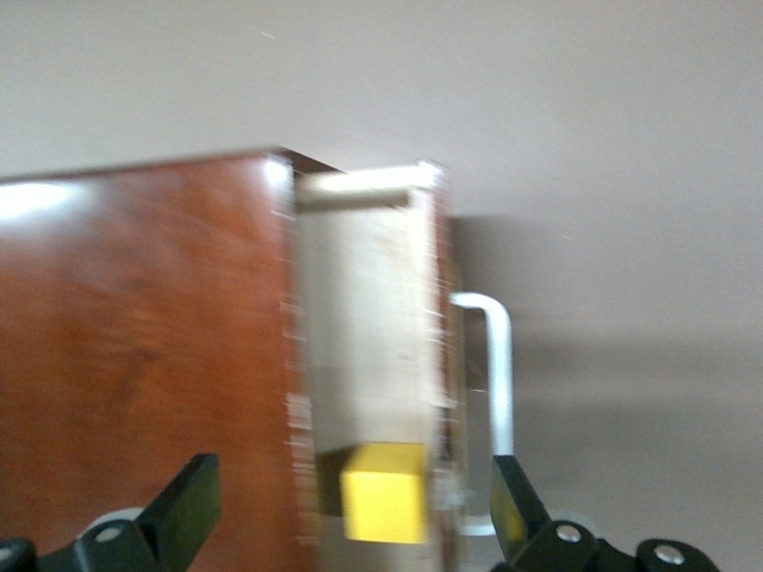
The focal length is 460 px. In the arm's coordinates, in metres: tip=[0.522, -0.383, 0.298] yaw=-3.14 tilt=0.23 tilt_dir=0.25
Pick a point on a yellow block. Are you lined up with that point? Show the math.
Yellow block: at (384, 492)
Going straight down, the gripper lands at: (421, 350)
Offset right in the picture ≈ -0.014 m
Offset up in the picture ≈ -0.075 m
Picture right, in the arm's axes = (cos(yaw), sin(yaw)) = (cos(-3.14), sin(-3.14)) = (-1.000, -0.002)
Picture up, in the arm's axes = (-sin(yaw), cos(yaw)) = (0.002, -1.000)
Move = offset right × picture right + offset up × picture up = -0.014 × (-1.000, -0.002) + (-0.075) × (0.002, -1.000) = (0.014, 0.075) m
Goal = tip + move = (0.522, -0.383) + (0.014, 0.075) = (0.536, -0.308) m
Distance to move = √(0.014² + 0.075²) = 0.076 m
Lined up (within 0.02 m)? 0.076 ≥ 0.02, so no
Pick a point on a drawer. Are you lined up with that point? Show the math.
Drawer: at (364, 346)
Going straight down, the gripper lands at: (421, 350)
Offset right in the picture ≈ -0.039 m
Offset up in the picture ≈ 0.001 m
Picture right, in the arm's axes = (cos(yaw), sin(yaw)) = (cos(-3.14), sin(-3.14)) = (-1.000, -0.002)
Picture up, in the arm's axes = (-sin(yaw), cos(yaw)) = (0.002, -1.000)
Move = offset right × picture right + offset up × picture up = -0.039 × (-1.000, -0.002) + 0.001 × (0.002, -1.000) = (0.039, -0.001) m
Goal = tip + move = (0.522, -0.383) + (0.039, -0.001) = (0.561, -0.384) m
Distance to move = √(0.039² + (-0.001)²) = 0.039 m
Lined up (within 0.02 m)? 0.039 ≥ 0.02, so no
